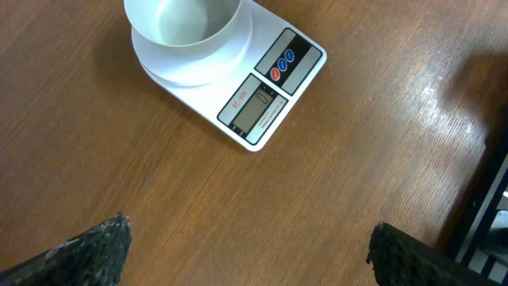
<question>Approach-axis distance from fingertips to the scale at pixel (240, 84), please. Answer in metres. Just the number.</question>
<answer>0.231</answer>
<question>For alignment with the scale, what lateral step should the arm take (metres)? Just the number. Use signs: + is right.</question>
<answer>-0.016</answer>
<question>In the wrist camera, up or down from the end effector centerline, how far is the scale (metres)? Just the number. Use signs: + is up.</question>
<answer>+0.001</answer>
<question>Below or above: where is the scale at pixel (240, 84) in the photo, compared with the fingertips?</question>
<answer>above</answer>
